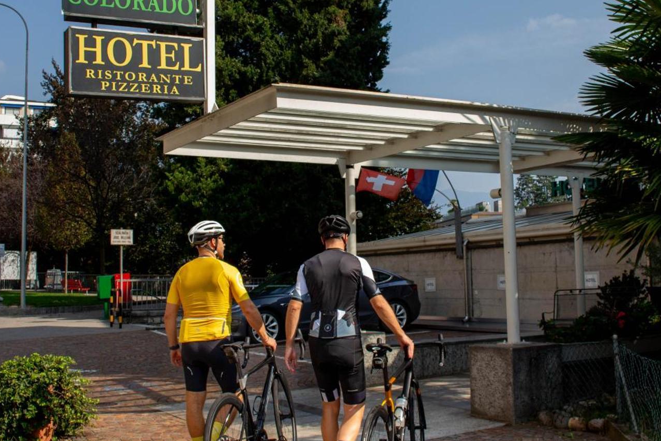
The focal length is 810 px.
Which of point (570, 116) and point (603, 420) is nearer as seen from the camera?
point (603, 420)

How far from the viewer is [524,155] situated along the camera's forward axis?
11564 mm

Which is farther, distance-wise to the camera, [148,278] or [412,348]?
[148,278]

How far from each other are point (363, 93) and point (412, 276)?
580 inches

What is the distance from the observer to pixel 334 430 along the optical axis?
538 centimetres

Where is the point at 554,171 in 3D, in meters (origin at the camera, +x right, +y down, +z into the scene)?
(3.28, -0.72, 11.93)

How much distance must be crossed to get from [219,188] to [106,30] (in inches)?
587

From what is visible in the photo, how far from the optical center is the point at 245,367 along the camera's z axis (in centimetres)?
592

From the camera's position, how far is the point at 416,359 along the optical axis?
10379 millimetres

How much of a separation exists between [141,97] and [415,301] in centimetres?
878

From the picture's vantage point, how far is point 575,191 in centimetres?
1220

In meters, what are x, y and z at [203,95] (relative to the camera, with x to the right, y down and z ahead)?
(-1.50, -1.47, 9.49)

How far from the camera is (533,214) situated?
77.3ft

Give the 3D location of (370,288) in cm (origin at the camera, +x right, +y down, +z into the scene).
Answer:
(26, 44, 533)

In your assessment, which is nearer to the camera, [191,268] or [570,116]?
[191,268]

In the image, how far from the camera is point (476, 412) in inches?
321

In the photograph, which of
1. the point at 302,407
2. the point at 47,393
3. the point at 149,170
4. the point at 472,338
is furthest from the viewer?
the point at 149,170

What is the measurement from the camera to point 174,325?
5.95 m

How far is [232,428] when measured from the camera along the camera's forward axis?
5.46 metres

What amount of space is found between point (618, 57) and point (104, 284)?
18.5 metres

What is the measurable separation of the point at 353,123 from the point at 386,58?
678 inches

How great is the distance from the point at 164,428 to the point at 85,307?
74.2 feet

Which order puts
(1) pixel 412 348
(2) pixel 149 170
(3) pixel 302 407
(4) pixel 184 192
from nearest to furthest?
(1) pixel 412 348, (3) pixel 302 407, (4) pixel 184 192, (2) pixel 149 170
